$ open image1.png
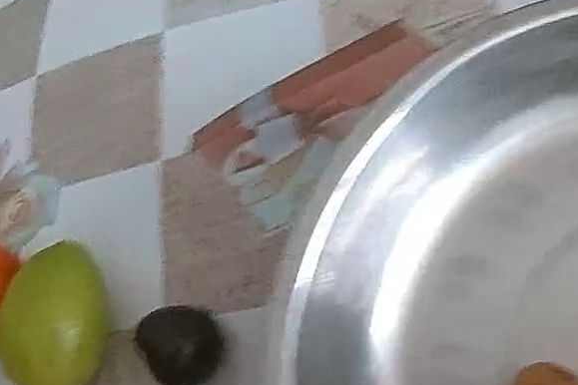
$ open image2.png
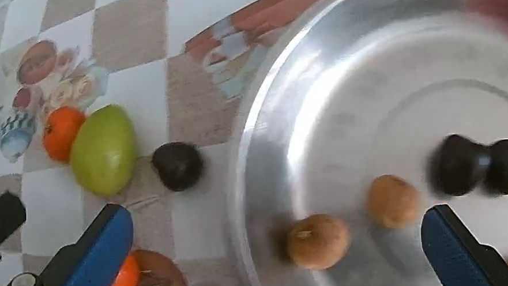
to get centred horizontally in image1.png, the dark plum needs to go right.
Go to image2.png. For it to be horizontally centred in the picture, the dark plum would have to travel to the right.
